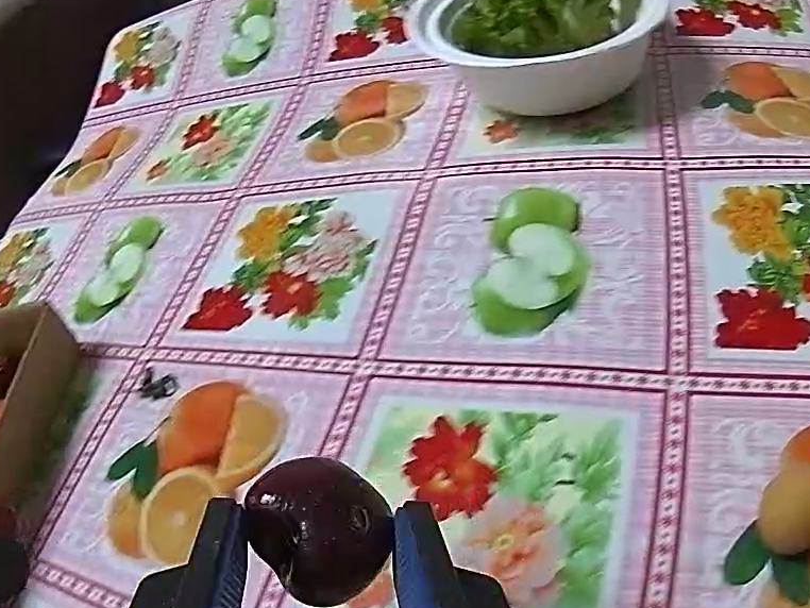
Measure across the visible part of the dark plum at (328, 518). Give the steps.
Real span ≈ 2.4 cm
Opposite edges: (269, 567), (371, 485)
Span in the image = √((371 - 269)² + (567 - 485)²) = 131 px
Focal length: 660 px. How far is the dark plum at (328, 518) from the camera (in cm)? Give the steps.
Distance = focal length · real span / span in the image = 660 · 2.4 / 131 = 12.1 cm
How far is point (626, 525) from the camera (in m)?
0.178
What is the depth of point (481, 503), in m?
0.205
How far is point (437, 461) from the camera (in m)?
0.222
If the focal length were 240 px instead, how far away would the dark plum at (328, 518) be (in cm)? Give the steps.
Distance = focal length · real span / span in the image = 240 · 2.4 / 131 = 4.4 cm
